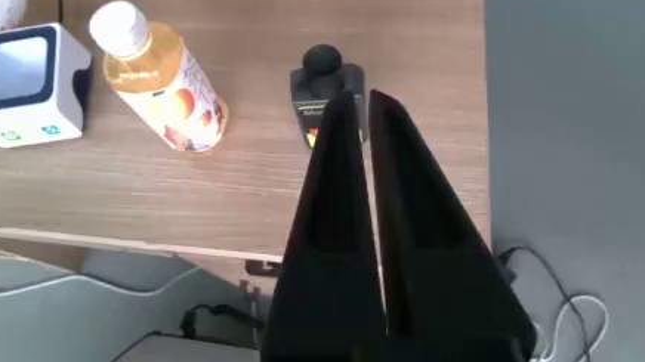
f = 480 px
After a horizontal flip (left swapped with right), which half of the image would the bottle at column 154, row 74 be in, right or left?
right
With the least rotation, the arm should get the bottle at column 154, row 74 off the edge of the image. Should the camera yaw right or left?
right
